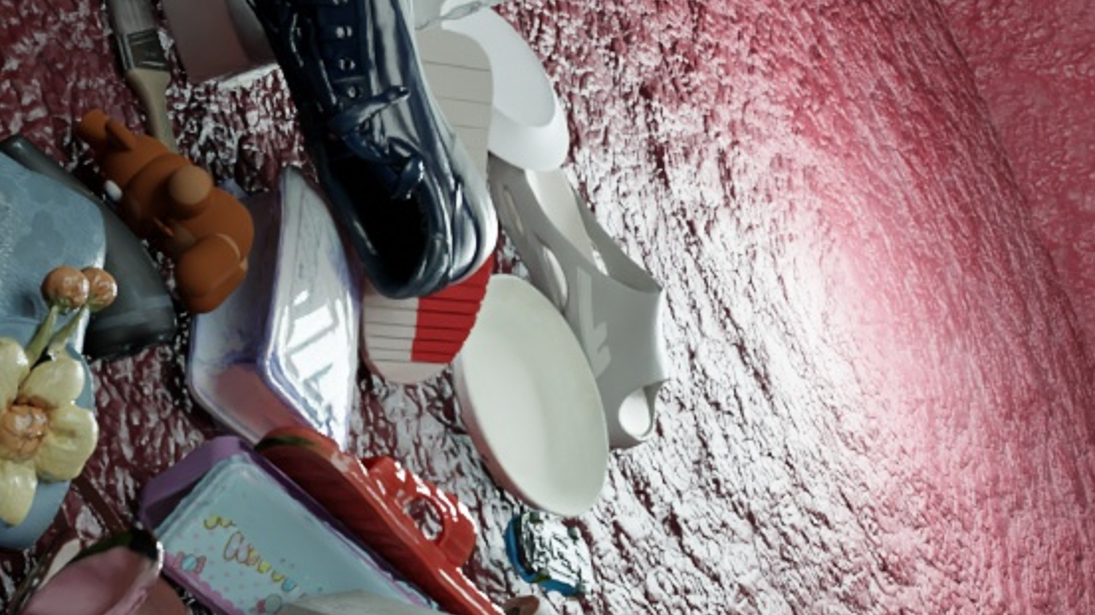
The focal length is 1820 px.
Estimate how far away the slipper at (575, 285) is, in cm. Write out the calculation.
Opposite edges: (495, 156), (639, 444)
Actual size across the view ≈ 25.4 cm
Size in the image = sqrt((639 - 495)^2 + (444 - 156)^2) = 322 px
Distance from the camera = focal length * actual size / size in the image = 1820 * 25.4 / 322 = 143.6 cm
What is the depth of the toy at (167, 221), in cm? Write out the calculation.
Opposite edges: (90, 110), (221, 305)
Actual size across the view ≈ 13.2 cm
Size in the image = sqrt((221 - 90)^2 + (305 - 110)^2) = 235 px
Distance from the camera = focal length * actual size / size in the image = 1820 * 13.2 / 235 = 102.2 cm
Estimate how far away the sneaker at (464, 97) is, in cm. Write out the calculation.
Opposite edges: (475, 40), (404, 384)
Actual size across the view ≈ 23.9 cm
Size in the image = sqrt((475 - 404)^2 + (384 - 40)^2) = 351 px
Distance from the camera = focal length * actual size / size in the image = 1820 * 23.9 / 351 = 123.9 cm
